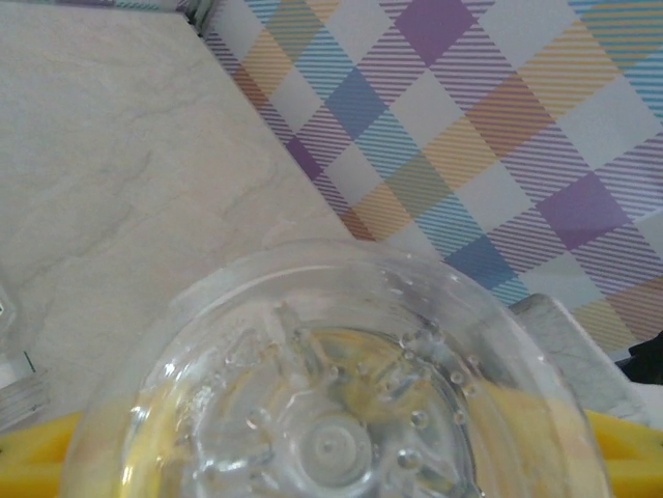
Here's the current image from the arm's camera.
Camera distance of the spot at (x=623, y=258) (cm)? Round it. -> 58 centimetres
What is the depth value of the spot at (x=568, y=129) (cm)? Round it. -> 55 centimetres
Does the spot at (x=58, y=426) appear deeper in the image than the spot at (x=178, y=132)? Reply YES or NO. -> NO
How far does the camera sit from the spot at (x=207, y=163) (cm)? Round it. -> 58 centimetres
